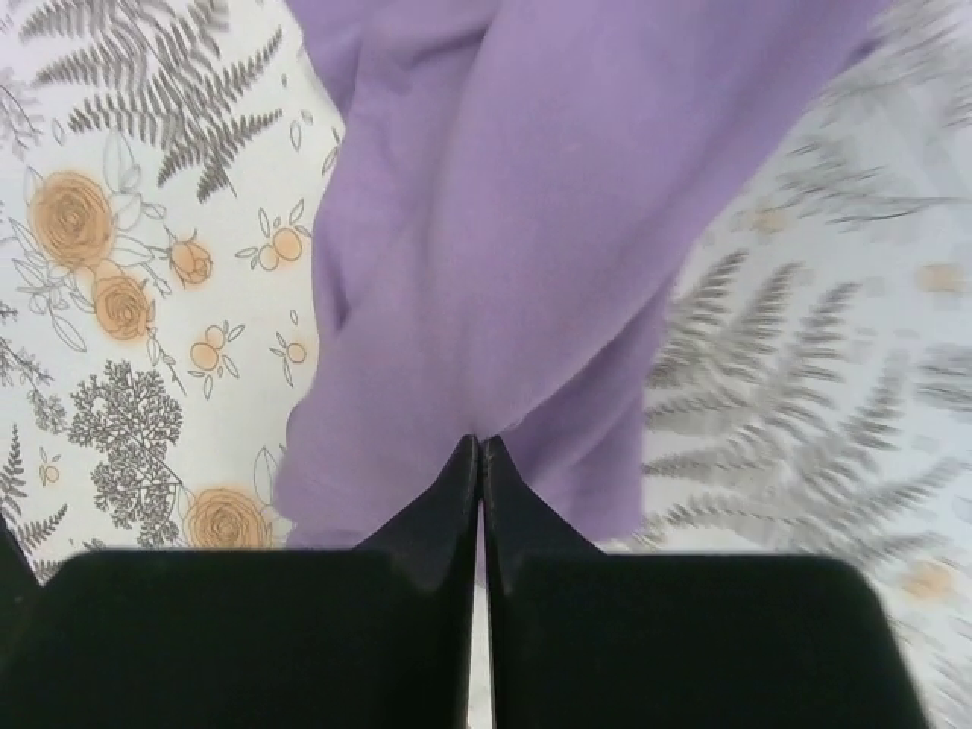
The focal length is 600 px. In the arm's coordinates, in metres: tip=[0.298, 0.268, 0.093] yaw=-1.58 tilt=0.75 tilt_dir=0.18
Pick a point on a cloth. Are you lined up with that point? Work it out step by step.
Cloth: at (541, 152)
Spot straight below the gripper: (502, 417)
Gap right in the image ≈ 0.010 m
Gap up in the image ≈ 0.079 m
Image right, in the arm's axes = (cos(yaw), sin(yaw)) = (cos(-1.58), sin(-1.58)) = (-0.009, -1.000)
Image up, in the arm's axes = (-sin(yaw), cos(yaw)) = (1.000, -0.009)
Move = gap right × image right + gap up × image up = 0.010 × (-0.009, -1.000) + 0.079 × (1.000, -0.009) = (0.079, -0.011) m
Target = tip + move = (0.298, 0.268) + (0.079, -0.011) = (0.377, 0.257) m
Length of the move = √(0.079² + (-0.011)²) = 0.080 m
Lined up (within 0.02 m)? 0.080 ≥ 0.02, so no
